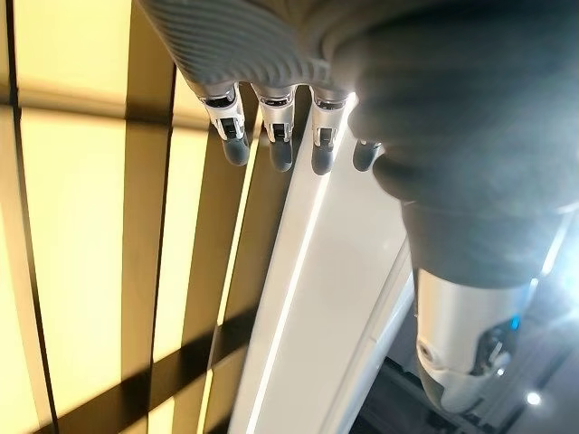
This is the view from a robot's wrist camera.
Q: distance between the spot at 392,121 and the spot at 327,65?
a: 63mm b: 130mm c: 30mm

c

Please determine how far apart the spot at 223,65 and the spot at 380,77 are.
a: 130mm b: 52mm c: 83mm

b

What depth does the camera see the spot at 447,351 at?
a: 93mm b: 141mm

a

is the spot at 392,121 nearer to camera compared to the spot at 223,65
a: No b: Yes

b

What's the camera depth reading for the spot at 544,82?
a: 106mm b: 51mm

b

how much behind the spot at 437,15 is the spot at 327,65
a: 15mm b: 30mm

b

